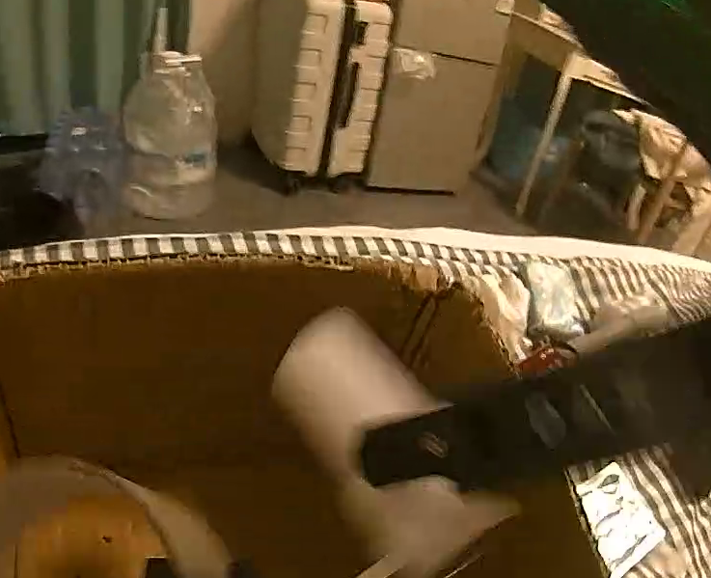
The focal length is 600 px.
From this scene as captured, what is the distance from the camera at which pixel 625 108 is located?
6.231ft

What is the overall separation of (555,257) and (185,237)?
0.369 meters

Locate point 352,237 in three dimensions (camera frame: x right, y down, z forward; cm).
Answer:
(-0.1, -4.2, 49.0)

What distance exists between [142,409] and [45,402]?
0.046 meters

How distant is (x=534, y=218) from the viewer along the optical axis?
2.124 metres

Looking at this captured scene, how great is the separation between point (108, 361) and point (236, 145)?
73.37 inches

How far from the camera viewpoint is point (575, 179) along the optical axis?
2106 mm

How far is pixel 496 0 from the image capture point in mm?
1677

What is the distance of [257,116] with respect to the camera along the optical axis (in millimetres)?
1897

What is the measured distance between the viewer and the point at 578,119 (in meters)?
1.904

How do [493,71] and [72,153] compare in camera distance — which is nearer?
[72,153]

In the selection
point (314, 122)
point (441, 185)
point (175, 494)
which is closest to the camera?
point (175, 494)

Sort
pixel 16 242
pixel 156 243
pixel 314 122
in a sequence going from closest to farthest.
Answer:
1. pixel 156 243
2. pixel 16 242
3. pixel 314 122

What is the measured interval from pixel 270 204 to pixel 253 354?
1516mm

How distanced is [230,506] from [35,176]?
156.1cm

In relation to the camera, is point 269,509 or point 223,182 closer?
point 269,509

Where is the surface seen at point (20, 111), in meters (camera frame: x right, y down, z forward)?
(-1.060, -0.658, 1.708)

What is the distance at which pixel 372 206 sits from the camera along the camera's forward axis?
6.126ft

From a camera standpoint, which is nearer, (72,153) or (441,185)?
(72,153)

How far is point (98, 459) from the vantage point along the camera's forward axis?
0.269m

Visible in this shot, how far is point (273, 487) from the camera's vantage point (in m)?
0.297

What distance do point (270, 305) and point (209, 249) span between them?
0.656ft

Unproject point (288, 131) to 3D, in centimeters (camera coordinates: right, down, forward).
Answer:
(-17.4, -46.4, 169.5)
